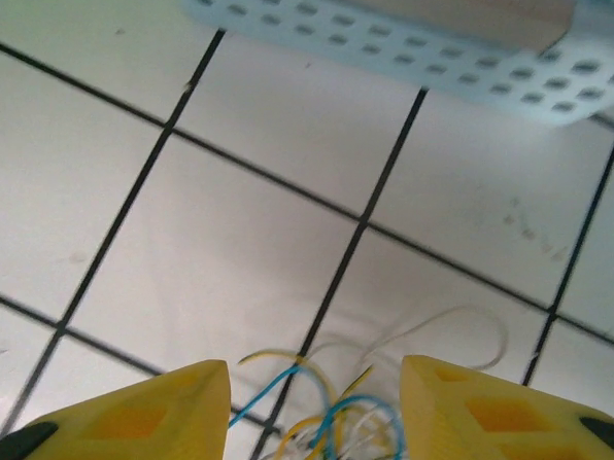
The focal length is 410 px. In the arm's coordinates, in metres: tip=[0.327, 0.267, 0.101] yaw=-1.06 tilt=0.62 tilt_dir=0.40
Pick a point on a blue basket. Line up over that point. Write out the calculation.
Blue basket: at (387, 31)
Going straight down, the gripper lands at: (297, 337)
Error right in the picture ≈ 0.035 m
Error up in the picture ≈ 0.118 m
Picture right, in the arm's axes = (cos(yaw), sin(yaw)) = (cos(-1.06), sin(-1.06)) = (0.489, -0.872)
Picture up, in the arm's axes = (-sin(yaw), cos(yaw)) = (0.872, 0.489)
Move = error right × picture right + error up × picture up = 0.035 × (0.489, -0.872) + 0.118 × (0.872, 0.489) = (0.120, 0.027) m
Goal = tip + move = (0.327, 0.267) + (0.120, 0.027) = (0.447, 0.294) m
Length of the move = √(0.120² + 0.027²) = 0.123 m
Lined up to begin with (within 0.02 m)? 0.123 ≥ 0.02, so no
